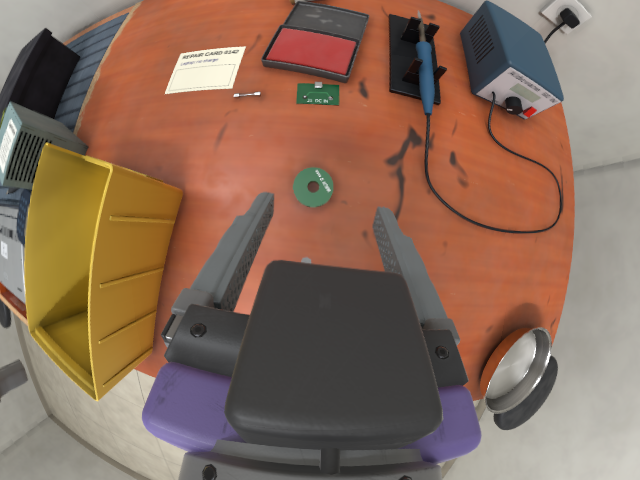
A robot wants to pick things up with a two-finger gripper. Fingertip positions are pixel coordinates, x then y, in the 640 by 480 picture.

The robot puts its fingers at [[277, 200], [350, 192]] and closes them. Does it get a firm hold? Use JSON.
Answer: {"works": true}

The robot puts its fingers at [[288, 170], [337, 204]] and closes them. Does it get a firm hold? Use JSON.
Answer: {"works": true}

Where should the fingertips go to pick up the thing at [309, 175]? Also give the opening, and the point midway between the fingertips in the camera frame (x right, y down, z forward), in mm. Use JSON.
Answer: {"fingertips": [[283, 187], [342, 187]], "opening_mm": 62, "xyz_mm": [-8, -56, 252]}

